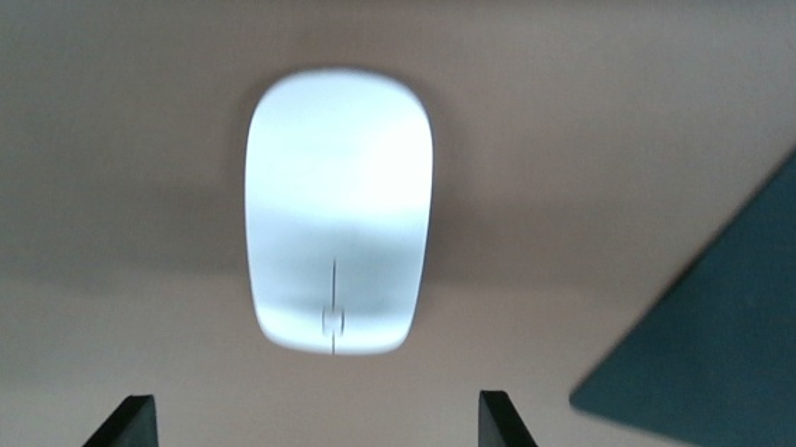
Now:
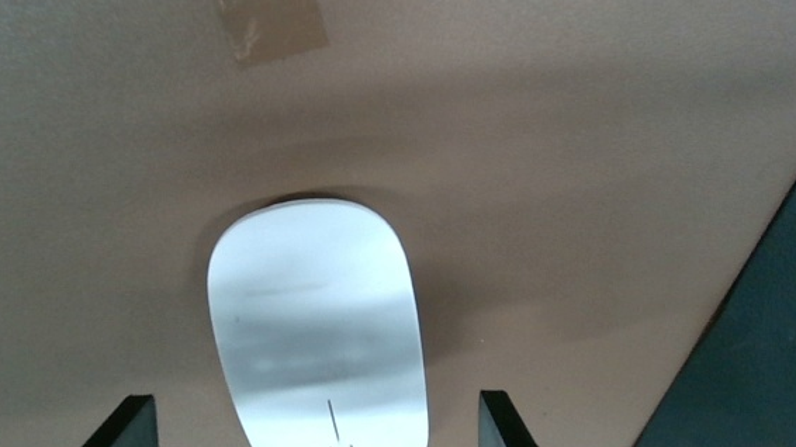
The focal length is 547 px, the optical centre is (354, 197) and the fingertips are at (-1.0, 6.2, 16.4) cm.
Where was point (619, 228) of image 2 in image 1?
[625, 167]
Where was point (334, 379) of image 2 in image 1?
[343, 246]
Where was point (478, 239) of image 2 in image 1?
[502, 154]
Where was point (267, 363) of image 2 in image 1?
[289, 217]
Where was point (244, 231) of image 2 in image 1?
[290, 91]
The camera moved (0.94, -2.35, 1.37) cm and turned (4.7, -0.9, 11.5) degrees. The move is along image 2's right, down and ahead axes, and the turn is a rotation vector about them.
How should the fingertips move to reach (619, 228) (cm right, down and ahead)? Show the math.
Same point in image 1: (625, 167)
Lens distortion: small
Without the rotation = (625, 167) rotated by (-4.7, 0.9, -11.5) degrees = (627, 157)
Disparity in y = 157 − 228 = -71 px
Pixels from centre = 157 − 197 = -40 px
Depth = (focal length × move down − pixels from centre × move ahead) ÷ disparity = (547 × (-2.35) − (-40) × 1.37) ÷ (-71) = (-1285.45 − (-54.8)) ÷ (-71) = -1230.65 ÷ (-71) = 17.3 cm
Right of the camera = (x − centre x) × depth ÷ focal length = (619 − 354) × 17.3 ÷ 547 = 8.4 cm
Down from the camera = (y − centre y) × depth ÷ focal length = (228 − 197) × 17.3 ÷ 547 = 1.0 cm
Offset = (right, down, depth) − fingertips = (8.4, 1.0, 17.3) − (-1.0, 6.2, 16.4) = (9.4, -5.2, 0.9) cm
Between the fingers? no
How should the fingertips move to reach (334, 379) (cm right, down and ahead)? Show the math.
Same point in image 1: (343, 246)
Lens distortion: small
Without the rotation = (343, 246) rotated by (-4.7, 0.9, -11.5) degrees = (366, 292)
Disparity in y = 292 − 379 = -87 px
Pixels from centre = 292 − 197 = 95 px
Depth = (focal length × move down − pixels from centre × move ahead) ÷ disparity = (547 × (-2.35) − 95 × 1.37) ÷ (-87) = (-1285.45 − 130.15) ÷ (-87) = -1415.6 ÷ (-87) = 16.3 cm
Right of the camera = (x − centre x) × depth ÷ focal length = (334 − 354) × 16.3 ÷ 547 = -0.6 cm
Down from the camera = (y − centre y) × depth ÷ focal length = (379 − 197) × 16.3 ÷ 547 = 5.4 cm
Offset = (right, down, depth) − fingertips = (-0.6, 5.4, 16.3) − (-1.0, 6.2, 16.4) = (0.4, -0.8, -0.1) cm
Between the fingers? yes
